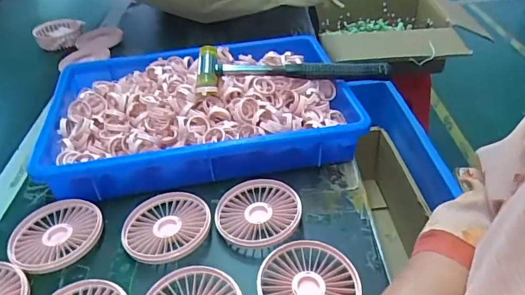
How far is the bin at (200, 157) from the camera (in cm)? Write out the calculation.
Opposite edges: (27, 166), (368, 114)
Real span: about 45.0 cm
Span in pixels = sqrt((368 - 27)^2 + (166 - 114)^2) = 345 px
Focal length: about 420 px
Distance = focal length * real span / span in pixels = 420 * 45.0 / 345 = 54.8 cm
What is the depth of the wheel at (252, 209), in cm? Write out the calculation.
Opposite edges: (215, 213), (301, 213)
Real span: about 9.0 cm
Span in pixels = 301 - 215 = 86 px
Distance = focal length * real span / span in pixels = 420 * 9.0 / 86 = 44.0 cm
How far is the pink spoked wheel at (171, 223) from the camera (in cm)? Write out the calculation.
Opposite edges: (122, 228), (210, 228)
Real span: about 8.9 cm
Span in pixels = 210 - 122 = 88 px
Distance = focal length * real span / span in pixels = 420 * 8.9 / 88 = 42.5 cm
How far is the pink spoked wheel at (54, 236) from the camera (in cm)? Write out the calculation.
Opposite edges: (8, 258), (101, 211)
Real span: about 10.6 cm
Span in pixels = sqrt((101 - 8)^2 + (258 - 211)^2) = 104 px
Distance = focal length * real span / span in pixels = 420 * 10.6 / 104 = 42.8 cm
